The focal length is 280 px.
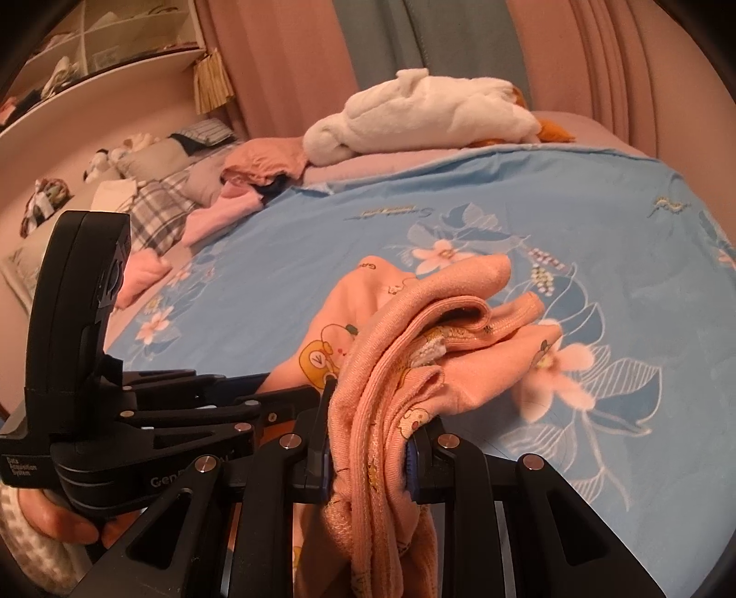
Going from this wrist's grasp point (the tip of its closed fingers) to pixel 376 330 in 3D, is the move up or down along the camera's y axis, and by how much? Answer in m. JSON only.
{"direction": "up", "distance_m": 0.032}

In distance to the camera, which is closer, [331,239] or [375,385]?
[375,385]

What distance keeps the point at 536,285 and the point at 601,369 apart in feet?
0.397

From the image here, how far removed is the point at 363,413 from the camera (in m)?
0.079

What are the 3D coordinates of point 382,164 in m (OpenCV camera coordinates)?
(0.035, -0.350, 0.589)

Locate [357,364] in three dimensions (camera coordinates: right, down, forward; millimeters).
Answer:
(-3, 14, 84)

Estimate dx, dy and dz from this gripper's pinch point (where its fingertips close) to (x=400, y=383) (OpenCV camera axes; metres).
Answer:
(0.009, -0.015, -0.043)

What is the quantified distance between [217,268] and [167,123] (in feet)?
4.715

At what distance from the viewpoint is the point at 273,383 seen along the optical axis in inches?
6.33

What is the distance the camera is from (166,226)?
0.797 m

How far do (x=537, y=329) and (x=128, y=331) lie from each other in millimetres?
664

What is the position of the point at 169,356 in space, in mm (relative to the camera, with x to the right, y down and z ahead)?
(-287, 59, 338)

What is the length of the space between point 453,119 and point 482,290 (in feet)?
1.938

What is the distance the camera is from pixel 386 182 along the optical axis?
55.2 centimetres

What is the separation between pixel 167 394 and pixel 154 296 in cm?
57.3

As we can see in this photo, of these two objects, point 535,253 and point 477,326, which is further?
point 535,253

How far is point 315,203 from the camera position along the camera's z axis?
0.618 meters

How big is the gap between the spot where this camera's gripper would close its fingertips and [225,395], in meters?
0.086

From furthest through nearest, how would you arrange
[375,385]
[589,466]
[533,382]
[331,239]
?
[331,239] > [533,382] > [589,466] > [375,385]

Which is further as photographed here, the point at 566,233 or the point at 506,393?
the point at 566,233

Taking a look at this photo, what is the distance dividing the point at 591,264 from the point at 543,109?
110.4 cm

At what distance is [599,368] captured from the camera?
172 mm

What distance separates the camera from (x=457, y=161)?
49.4 cm

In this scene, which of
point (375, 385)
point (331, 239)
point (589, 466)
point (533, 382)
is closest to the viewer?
point (375, 385)

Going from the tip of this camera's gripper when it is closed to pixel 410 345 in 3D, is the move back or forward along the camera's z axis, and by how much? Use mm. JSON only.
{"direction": "back", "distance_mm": 38}

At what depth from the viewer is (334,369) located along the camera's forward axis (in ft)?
0.550

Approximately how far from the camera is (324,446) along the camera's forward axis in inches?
2.99
